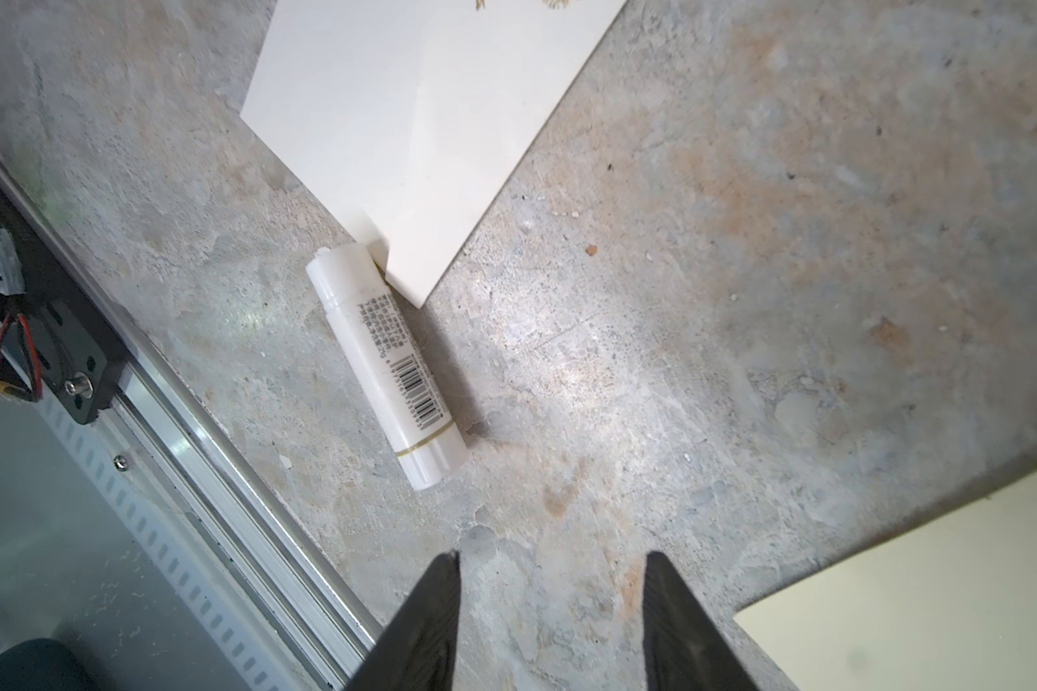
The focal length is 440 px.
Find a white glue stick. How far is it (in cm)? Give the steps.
Pixel: (364, 318)
Edges: (330, 248), (444, 477)
Size in pixels = √((444 - 330)² + (477 - 248)²) = 256 px
Physical size ≈ 8.9 cm
Distance from the camera = focal length · physical size / size in pixels = 440 · 8.9 / 256 = 15.3 cm
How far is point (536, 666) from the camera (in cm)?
20.1
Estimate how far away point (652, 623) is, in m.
0.080
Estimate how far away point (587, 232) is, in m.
0.147
